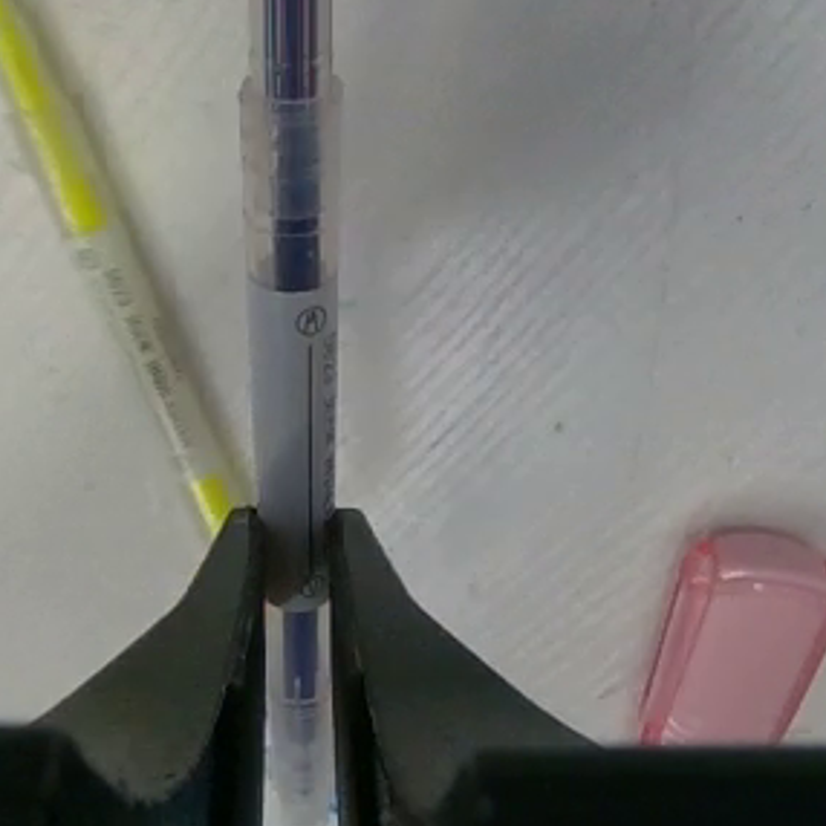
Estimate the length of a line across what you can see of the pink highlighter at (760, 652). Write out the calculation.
Actual span: about 2.6 cm
Endpoints: (666, 625), (816, 668)
Span in the image = sqrt((816 - 666)^2 + (668 - 625)^2) = 156 px
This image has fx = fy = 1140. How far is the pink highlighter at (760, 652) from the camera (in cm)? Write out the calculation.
Distance from the camera = focal length * actual span / span in the image = 1140 * 2.6 / 156 = 19.0 cm
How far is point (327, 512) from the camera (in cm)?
13.7
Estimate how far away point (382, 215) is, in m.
0.179
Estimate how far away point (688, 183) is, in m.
0.168
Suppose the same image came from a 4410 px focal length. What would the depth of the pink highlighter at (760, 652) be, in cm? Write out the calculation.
Distance from the camera = focal length * actual span / span in the image = 4410 * 2.6 / 156 = 73.5 cm
